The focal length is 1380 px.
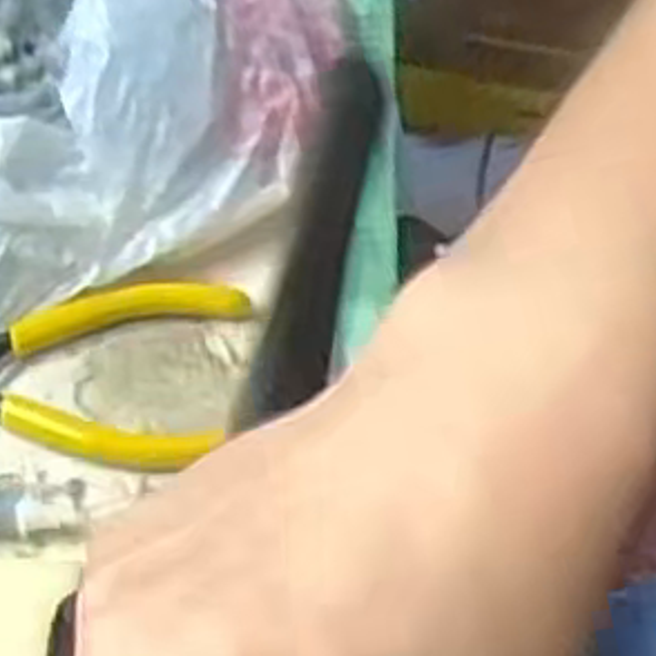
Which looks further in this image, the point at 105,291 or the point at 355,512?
the point at 105,291

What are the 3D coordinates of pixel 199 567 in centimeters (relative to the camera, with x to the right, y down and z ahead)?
(-1.8, 3.4, 19.5)

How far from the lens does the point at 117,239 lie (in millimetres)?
358

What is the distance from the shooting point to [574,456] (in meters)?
0.21

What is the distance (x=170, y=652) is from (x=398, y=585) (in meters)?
0.03

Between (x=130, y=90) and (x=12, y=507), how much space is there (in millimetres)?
112

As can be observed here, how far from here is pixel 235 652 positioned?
0.18 m

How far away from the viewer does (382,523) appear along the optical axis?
0.20 m

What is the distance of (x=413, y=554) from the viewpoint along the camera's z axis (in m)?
0.19

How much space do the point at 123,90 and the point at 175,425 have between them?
3.42 inches

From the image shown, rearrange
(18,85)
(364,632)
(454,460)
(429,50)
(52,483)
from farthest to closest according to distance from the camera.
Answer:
(429,50) > (18,85) > (52,483) > (454,460) > (364,632)

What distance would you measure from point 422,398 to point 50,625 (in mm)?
106

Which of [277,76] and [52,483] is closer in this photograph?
[52,483]

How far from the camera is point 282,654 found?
0.18 metres

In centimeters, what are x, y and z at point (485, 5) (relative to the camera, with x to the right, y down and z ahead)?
(11.8, -24.2, 105.5)

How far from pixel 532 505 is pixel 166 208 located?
0.19 metres

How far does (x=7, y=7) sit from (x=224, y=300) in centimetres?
14.0

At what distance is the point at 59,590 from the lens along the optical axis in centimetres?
28.3

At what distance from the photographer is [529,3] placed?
3.471 feet

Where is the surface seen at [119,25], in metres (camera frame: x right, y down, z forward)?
(-0.053, -0.076, 0.348)

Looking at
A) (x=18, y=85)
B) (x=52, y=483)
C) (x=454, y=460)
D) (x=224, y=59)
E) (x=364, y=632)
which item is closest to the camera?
(x=364, y=632)

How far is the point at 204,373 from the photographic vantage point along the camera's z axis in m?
0.36
